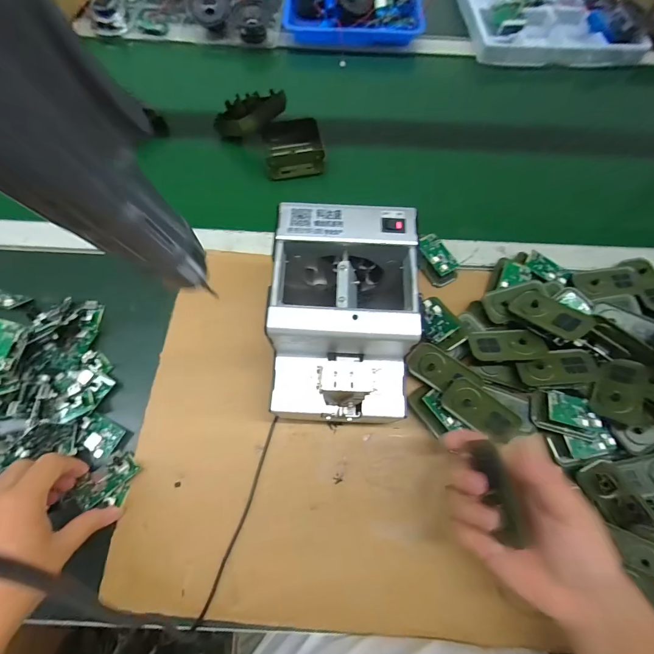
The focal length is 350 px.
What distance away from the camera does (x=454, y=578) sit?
0.33 m

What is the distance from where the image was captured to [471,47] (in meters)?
0.62

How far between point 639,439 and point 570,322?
0.15 meters

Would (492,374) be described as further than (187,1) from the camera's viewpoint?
No

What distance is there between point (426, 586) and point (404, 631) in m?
0.04

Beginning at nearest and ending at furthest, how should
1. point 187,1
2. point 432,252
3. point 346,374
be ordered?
point 346,374
point 432,252
point 187,1

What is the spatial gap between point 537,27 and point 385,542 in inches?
34.54

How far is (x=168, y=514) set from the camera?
1.141 ft

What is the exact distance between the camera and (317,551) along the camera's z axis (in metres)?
0.34

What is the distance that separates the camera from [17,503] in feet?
0.90

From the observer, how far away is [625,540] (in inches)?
13.03

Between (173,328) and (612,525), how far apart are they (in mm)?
511

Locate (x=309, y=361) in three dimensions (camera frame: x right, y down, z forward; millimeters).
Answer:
(-17, 33, 332)

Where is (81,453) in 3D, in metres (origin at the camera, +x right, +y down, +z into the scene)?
(-0.261, 0.135, 0.367)

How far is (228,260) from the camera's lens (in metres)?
0.46

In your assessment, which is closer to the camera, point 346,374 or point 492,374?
point 346,374

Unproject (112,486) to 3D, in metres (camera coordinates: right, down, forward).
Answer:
(-0.213, 0.159, 0.345)

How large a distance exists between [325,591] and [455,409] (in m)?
0.21

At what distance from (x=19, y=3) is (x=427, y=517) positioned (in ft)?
1.33

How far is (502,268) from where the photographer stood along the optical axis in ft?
1.43

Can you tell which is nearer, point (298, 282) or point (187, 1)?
point (298, 282)

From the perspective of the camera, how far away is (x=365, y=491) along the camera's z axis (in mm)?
359

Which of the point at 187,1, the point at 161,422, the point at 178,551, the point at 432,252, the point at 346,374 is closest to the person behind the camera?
the point at 346,374
